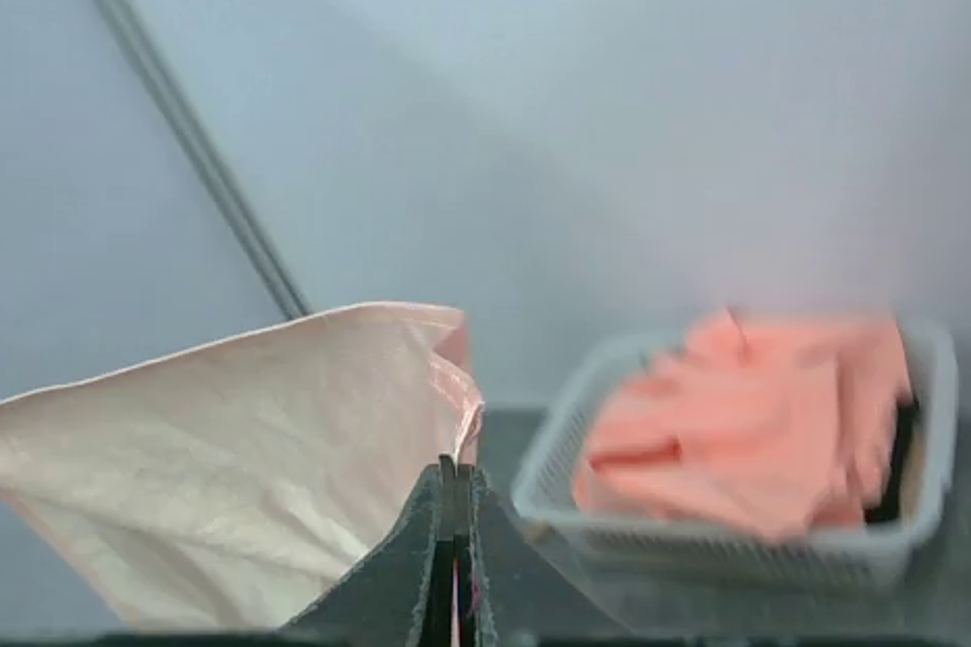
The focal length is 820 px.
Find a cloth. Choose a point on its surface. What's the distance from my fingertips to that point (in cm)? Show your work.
Where the fingertips would meet: pixel (458, 483), depth ~ 14.9 cm
Cloth: pixel (755, 429), depth ~ 70.0 cm
Forward = object depth - fingertip depth = 70.0 - 14.9 = 55.1 cm
Right of the fingertips ~ 25.0 cm
Down from the fingertips ~ 3.1 cm
Total distance = sqrt(forward**2 + right**2 + down**2) = sqrt(55.1**2 + 25.0**2 + 3.1**2) = 60.6 cm
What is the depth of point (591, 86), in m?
0.742
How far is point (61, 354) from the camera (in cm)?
90.7
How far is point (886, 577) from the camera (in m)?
0.615
